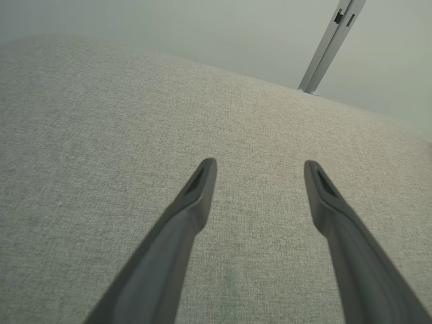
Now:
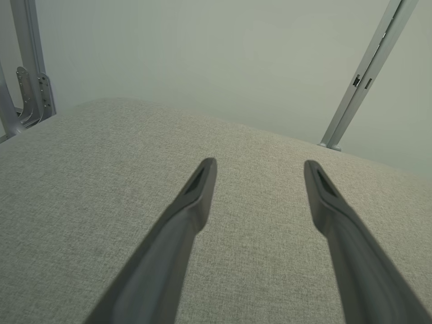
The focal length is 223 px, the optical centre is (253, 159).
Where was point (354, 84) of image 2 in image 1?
[336, 21]
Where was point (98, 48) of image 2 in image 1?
out of view
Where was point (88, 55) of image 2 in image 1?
out of view
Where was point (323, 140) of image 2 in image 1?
[300, 86]
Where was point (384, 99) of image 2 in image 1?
[365, 39]
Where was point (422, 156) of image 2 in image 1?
[398, 101]
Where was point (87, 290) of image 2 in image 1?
[22, 268]
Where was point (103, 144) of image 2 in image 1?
[32, 91]
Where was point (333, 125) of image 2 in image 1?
[311, 69]
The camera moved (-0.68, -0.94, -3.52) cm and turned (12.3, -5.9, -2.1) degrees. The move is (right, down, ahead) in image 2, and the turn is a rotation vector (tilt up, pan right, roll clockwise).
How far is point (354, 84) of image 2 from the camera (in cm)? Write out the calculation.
Match in image 1: (336, 21)
Lens distortion: small
Without the rotation = (336, 21) rotated by (-12.3, 5.9, 2.1) degrees = (357, 79)
Disparity in y = 79 - 84 = -5 px, too small to triangulate
Estimated depth ≈ 68.0 cm
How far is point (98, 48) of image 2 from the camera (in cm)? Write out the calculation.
Match in image 1: out of view, so can't triangulate
Estimated depth ≈ 61.2 cm
